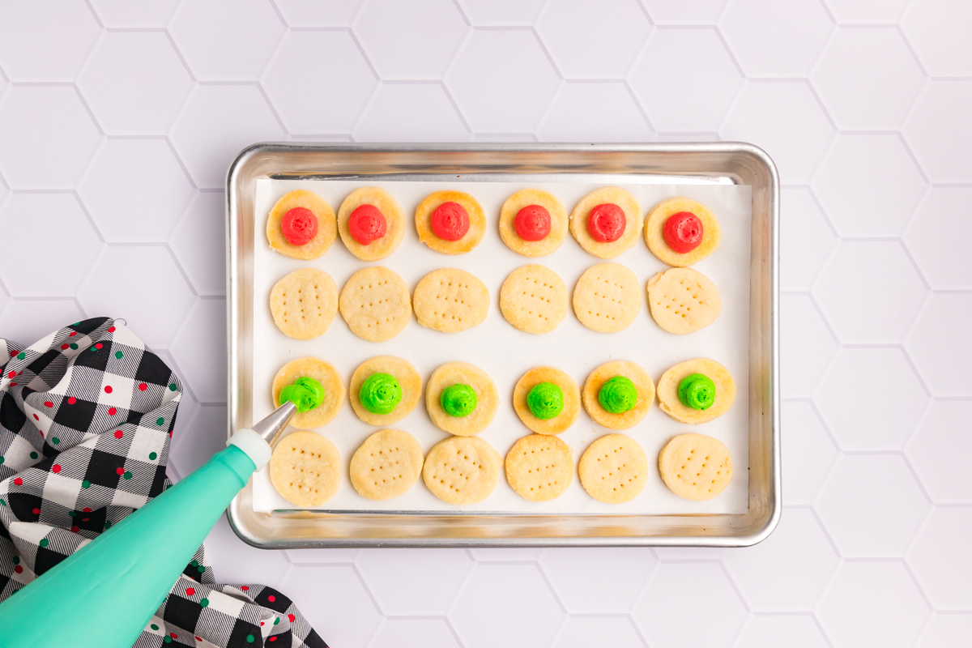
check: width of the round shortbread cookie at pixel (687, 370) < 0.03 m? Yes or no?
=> no
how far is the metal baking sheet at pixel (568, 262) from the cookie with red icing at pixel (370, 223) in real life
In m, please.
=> 0.120
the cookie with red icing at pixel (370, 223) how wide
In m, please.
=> 0.044
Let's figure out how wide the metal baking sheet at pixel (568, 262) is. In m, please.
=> 0.326
